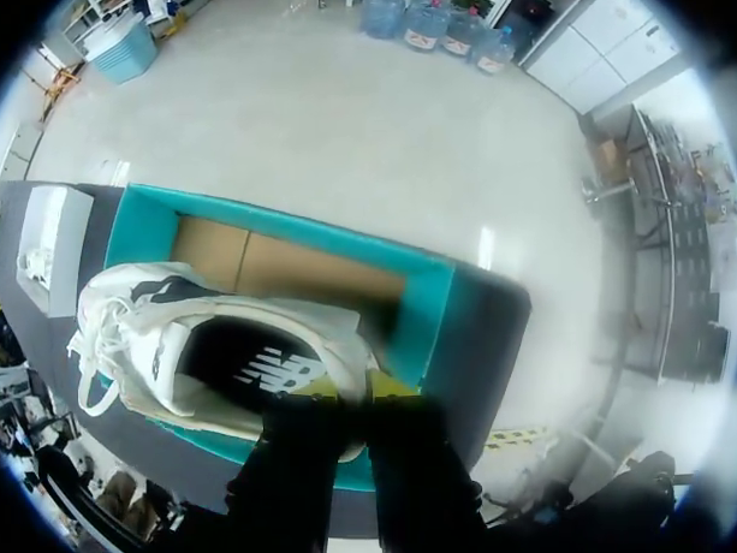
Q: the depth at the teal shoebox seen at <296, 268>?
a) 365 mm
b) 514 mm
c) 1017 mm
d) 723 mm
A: a
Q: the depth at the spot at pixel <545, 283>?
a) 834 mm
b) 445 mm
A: b
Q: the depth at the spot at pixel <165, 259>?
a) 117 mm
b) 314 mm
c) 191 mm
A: b
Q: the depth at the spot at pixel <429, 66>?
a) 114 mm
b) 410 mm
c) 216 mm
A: b
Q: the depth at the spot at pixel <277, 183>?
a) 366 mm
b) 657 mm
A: a
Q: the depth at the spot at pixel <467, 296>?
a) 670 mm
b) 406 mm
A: b
